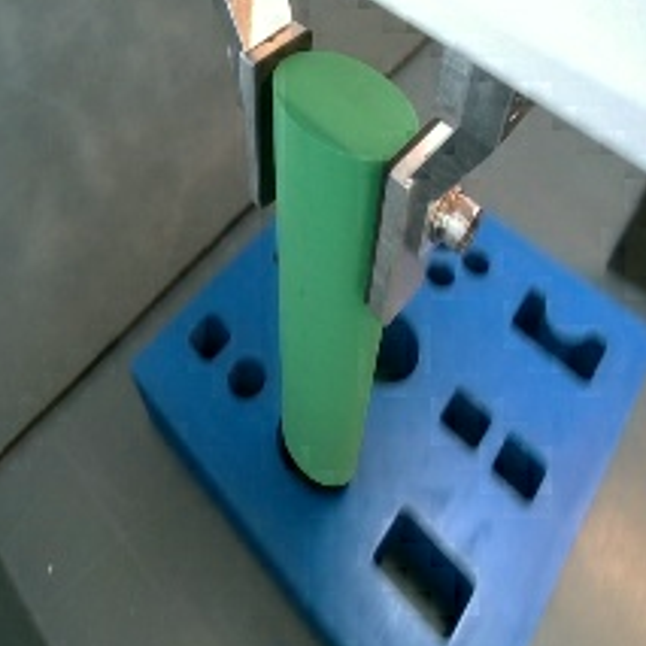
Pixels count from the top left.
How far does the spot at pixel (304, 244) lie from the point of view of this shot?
142 millimeters

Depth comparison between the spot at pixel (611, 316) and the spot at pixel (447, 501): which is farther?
the spot at pixel (611, 316)

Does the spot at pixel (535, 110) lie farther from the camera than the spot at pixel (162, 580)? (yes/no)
yes

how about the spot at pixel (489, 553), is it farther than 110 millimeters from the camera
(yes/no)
yes

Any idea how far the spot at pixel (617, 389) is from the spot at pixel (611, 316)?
41 millimeters

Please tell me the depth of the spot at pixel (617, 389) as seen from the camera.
278 millimeters

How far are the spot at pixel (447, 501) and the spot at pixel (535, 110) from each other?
365 millimeters

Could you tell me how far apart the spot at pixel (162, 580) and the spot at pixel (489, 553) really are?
180 millimeters

